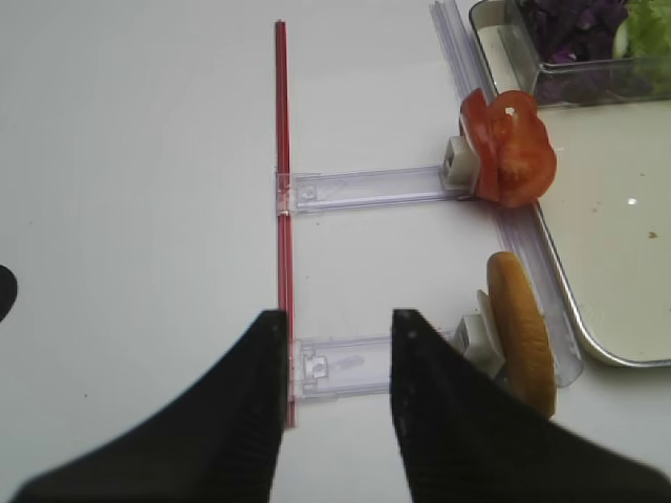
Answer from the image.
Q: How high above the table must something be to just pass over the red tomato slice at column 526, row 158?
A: about 56 mm
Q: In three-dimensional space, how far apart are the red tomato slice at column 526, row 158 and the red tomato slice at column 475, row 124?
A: about 43 mm
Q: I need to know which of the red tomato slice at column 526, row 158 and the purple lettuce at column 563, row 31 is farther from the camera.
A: the purple lettuce
